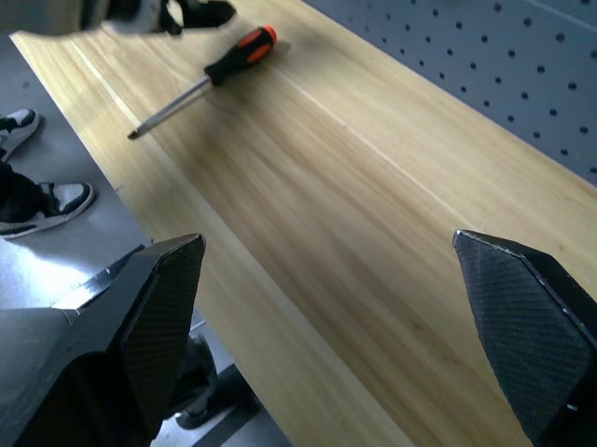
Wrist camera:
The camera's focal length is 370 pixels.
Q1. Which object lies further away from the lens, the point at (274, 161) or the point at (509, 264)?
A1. The point at (274, 161).

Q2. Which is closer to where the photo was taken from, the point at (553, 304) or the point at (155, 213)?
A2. The point at (553, 304).

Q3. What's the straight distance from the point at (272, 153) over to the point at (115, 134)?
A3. 16.3 cm.

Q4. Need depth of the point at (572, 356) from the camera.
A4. 6.1 cm.

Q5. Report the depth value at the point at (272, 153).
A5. 34.1 cm.

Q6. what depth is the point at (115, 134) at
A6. 36.6 cm.

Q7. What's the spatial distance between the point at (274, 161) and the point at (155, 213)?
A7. 11.5 cm.

